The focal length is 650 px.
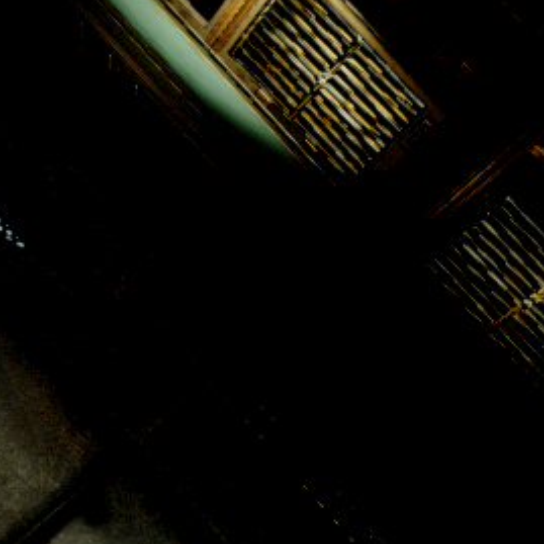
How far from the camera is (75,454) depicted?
2.23 meters

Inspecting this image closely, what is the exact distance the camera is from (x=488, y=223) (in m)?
4.56

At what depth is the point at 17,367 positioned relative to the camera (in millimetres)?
2312

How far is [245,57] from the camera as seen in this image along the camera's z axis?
5.01 meters

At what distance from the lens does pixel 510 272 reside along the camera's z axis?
4.71 meters

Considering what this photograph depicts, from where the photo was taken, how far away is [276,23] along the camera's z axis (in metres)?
4.74

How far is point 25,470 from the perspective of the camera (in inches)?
80.2

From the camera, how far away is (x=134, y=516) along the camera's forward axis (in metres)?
2.22
